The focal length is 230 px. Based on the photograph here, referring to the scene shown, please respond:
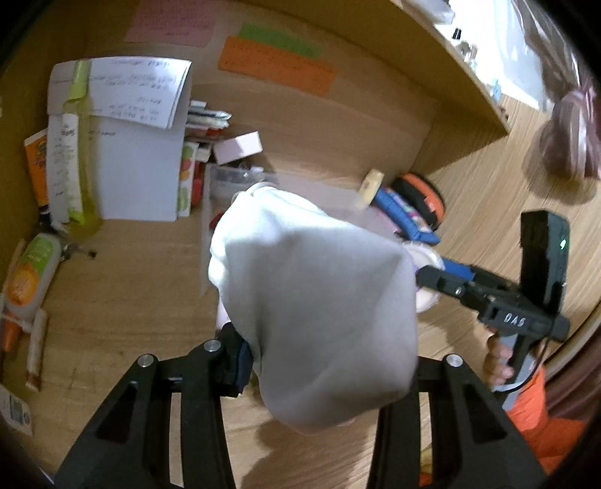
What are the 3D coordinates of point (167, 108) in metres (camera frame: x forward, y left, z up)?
(0.163, 0.124, 0.126)

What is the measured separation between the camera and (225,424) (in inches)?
5.19

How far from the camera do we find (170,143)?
22.5cm

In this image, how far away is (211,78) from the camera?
282 mm

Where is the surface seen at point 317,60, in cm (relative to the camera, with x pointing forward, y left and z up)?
(31.7, -3.2, 32.7)

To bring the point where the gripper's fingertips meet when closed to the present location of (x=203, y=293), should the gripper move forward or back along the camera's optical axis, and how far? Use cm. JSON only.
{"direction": "forward", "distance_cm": 9.2}

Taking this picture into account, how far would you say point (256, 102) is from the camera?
34.0cm

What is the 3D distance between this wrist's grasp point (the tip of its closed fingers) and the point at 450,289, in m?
0.126

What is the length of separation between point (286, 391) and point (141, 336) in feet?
0.534

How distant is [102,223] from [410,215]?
21.86 inches

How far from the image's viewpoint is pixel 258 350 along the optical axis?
0.088 m

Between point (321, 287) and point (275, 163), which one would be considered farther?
point (275, 163)

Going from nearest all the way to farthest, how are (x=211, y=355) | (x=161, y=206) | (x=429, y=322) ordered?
(x=211, y=355)
(x=161, y=206)
(x=429, y=322)

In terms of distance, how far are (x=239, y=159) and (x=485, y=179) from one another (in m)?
0.504

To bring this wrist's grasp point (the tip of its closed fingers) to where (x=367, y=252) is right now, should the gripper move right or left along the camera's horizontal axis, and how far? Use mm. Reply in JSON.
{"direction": "right", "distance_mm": 22}

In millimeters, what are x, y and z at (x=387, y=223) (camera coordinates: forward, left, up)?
(500, -199, 46)

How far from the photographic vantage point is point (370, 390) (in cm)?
5.9

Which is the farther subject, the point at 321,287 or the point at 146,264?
the point at 146,264

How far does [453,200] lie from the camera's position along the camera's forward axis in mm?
453

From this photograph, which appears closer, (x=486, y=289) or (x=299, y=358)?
(x=299, y=358)

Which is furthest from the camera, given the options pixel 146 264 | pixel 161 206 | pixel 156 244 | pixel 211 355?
pixel 161 206

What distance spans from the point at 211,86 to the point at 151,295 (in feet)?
1.060

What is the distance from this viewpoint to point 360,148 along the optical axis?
0.478m

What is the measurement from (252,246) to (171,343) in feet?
0.499

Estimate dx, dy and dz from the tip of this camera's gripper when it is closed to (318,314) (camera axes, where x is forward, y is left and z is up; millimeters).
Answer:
(-55, -7, 11)

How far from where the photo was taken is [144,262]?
0.728 ft
